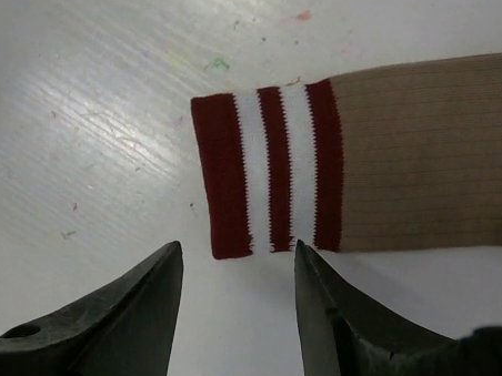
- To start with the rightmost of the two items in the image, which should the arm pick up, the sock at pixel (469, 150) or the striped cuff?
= the sock
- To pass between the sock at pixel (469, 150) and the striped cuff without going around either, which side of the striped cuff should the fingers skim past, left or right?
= right
